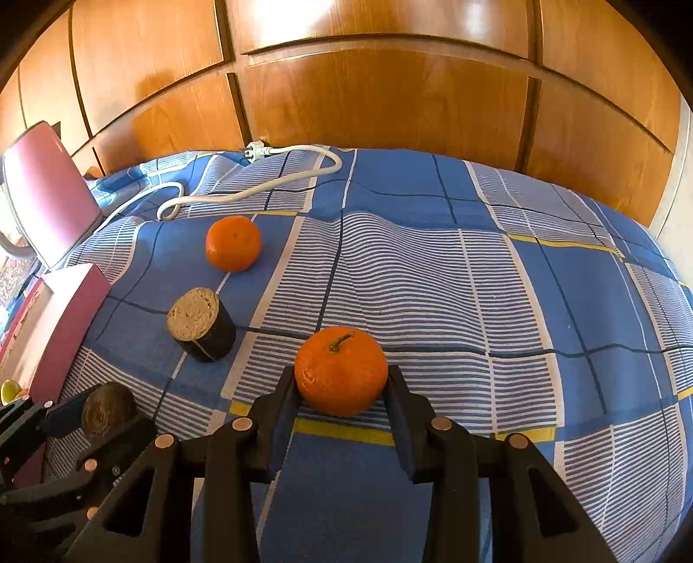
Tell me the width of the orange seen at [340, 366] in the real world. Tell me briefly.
To fit around the orange seen at [340, 366], the fingers should spread 36 millimeters.

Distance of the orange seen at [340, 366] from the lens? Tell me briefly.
The depth of the orange seen at [340, 366] is 95 millimeters.

